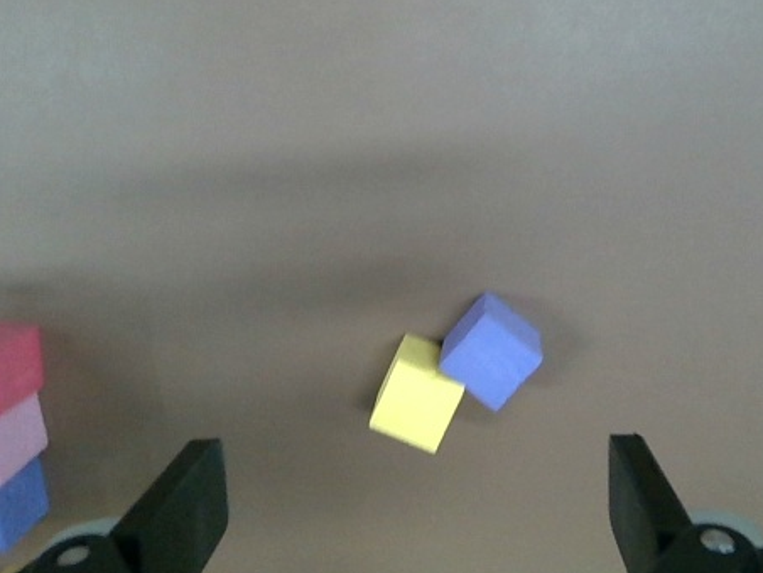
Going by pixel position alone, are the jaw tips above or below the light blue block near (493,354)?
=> below
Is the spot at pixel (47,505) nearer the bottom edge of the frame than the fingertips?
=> yes
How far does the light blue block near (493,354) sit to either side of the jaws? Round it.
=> right 0.04 m
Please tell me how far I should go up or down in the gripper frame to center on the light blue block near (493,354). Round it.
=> down 0.09 m
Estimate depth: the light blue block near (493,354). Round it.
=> ~0.51 m
